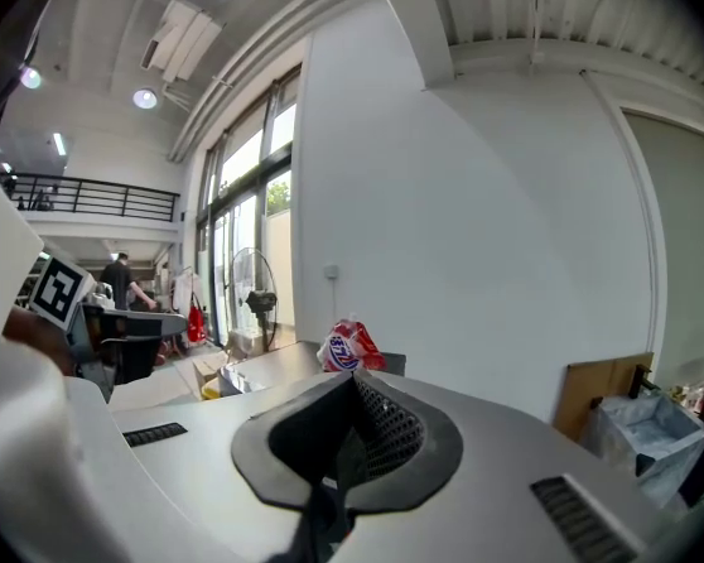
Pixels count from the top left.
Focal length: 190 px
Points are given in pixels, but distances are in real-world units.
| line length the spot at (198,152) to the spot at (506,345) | 646.2 cm. |
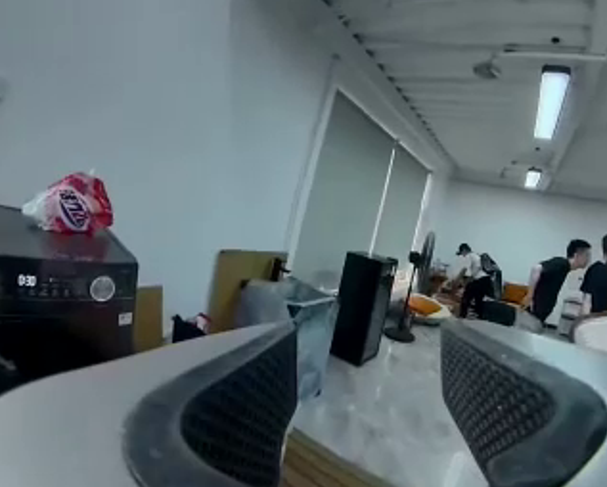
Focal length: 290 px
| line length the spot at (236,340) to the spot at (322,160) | 264.1 cm. |
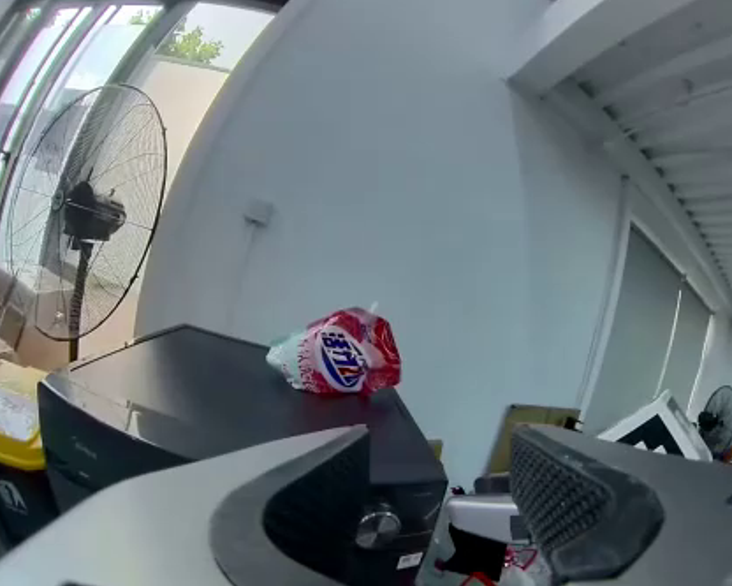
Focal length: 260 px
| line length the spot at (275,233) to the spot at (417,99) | 84.0 cm. |
